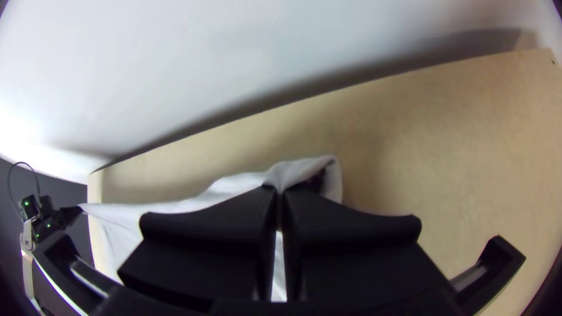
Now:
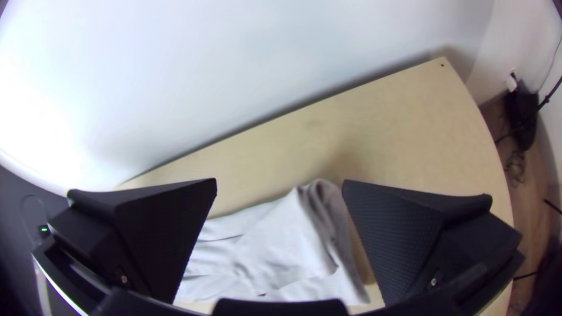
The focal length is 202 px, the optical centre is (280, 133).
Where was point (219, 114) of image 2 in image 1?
[157, 100]
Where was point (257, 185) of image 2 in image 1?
hidden
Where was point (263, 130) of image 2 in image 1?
[239, 136]
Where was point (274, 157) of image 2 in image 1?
hidden
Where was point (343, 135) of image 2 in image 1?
[426, 183]
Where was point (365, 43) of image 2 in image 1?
out of view
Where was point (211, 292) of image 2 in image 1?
out of view
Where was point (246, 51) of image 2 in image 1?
out of view
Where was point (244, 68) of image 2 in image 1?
out of view
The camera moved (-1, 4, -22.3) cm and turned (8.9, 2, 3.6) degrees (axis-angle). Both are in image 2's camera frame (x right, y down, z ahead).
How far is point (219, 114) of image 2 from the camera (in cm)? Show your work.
In image 1: (157, 100)
Lens distortion: too large to triangulate
Depth by eye ≈ 40.0 cm
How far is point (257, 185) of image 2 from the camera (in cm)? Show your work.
In image 1: hidden, so can't triangulate
Depth by eye ≈ 35.8 cm
